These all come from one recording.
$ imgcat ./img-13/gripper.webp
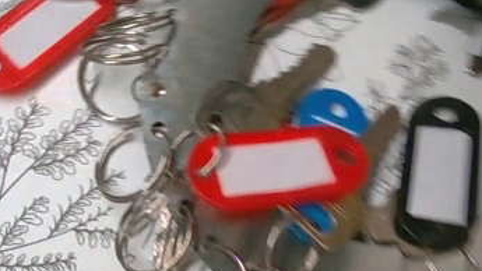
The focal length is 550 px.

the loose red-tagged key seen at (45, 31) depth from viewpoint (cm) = 16.2
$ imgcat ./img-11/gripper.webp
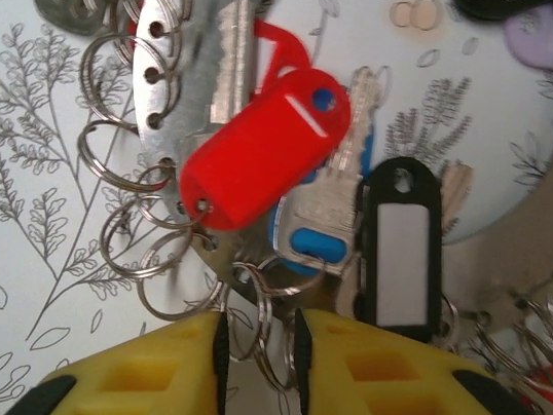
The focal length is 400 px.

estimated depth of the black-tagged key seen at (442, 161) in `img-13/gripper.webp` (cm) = 15.6
